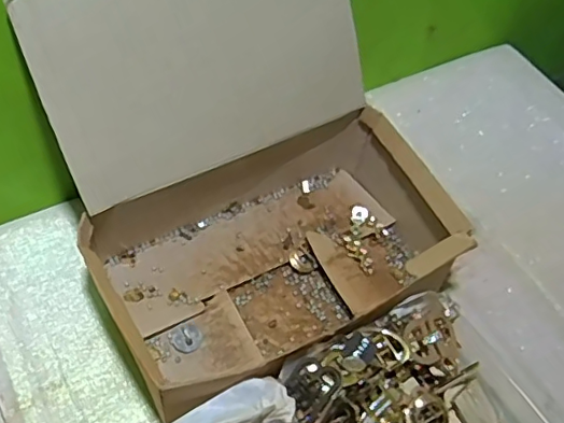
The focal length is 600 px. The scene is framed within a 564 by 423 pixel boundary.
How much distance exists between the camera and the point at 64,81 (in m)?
0.507

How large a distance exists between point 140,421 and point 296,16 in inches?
16.18

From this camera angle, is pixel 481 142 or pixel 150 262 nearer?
pixel 150 262

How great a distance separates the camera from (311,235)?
2.142 ft

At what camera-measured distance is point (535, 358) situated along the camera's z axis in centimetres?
60.2

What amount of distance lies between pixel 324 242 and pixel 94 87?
0.921 ft

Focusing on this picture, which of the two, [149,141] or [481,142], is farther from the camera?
[481,142]

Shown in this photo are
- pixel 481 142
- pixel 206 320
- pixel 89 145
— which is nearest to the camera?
pixel 89 145

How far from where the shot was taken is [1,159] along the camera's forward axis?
0.593 meters

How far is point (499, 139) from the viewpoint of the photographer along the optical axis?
0.786 meters

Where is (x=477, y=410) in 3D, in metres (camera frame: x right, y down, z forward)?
(0.174, 0.178, 0.541)

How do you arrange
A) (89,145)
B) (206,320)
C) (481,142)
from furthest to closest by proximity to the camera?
1. (481,142)
2. (206,320)
3. (89,145)

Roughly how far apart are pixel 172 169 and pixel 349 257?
0.205 metres

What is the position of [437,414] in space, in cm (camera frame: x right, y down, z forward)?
(13.1, 17.3, 51.1)

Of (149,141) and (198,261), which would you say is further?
(198,261)

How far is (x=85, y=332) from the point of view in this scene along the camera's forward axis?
580mm

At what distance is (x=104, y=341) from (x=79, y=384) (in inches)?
1.83

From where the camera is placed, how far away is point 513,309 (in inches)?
25.16

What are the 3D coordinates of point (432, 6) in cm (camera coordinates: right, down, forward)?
(18.0, -24.7, 75.4)

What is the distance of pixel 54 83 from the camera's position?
1.646 feet

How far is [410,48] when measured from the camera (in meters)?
0.795

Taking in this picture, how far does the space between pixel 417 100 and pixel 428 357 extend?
40.4 cm

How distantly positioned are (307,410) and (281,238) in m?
0.220
